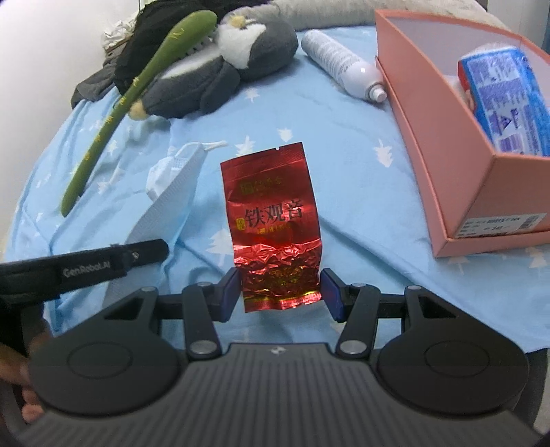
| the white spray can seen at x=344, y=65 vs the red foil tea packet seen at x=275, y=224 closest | the red foil tea packet |
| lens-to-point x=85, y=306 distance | 228 mm |
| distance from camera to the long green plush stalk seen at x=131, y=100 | 339 mm |
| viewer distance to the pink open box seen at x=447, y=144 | 156 mm |
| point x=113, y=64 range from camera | 748 mm |
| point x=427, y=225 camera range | 208 mm |
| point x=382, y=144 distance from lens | 278 mm |
